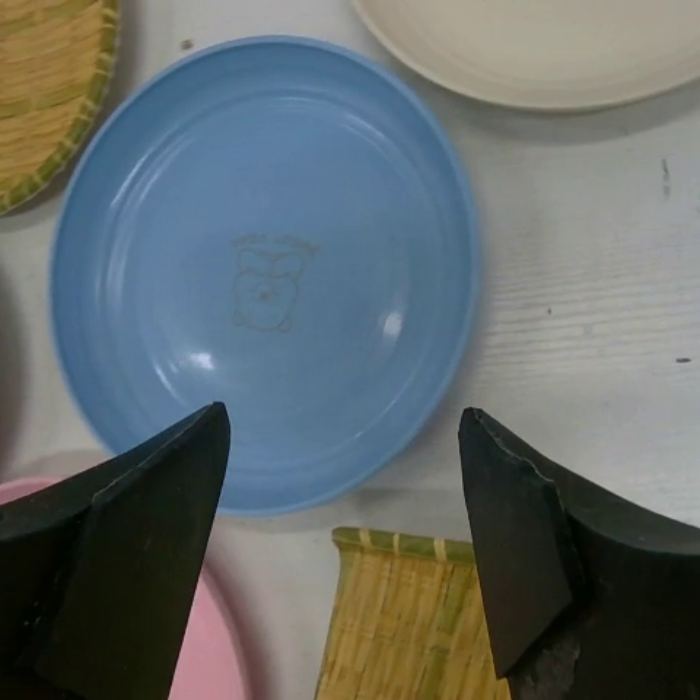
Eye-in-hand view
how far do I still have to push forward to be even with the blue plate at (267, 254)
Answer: About 4.7 inches.
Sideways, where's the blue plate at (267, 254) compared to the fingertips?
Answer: Left by 1.6 inches.
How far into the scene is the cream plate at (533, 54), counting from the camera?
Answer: About 8.8 inches.
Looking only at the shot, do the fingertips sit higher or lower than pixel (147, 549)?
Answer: Higher.
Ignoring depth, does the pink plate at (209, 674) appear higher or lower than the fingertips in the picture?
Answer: Lower.
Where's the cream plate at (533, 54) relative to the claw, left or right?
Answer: Right.
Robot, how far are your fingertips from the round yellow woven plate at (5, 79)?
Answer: About 11.4 inches.
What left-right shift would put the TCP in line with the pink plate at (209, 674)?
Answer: Left by 2.6 inches.
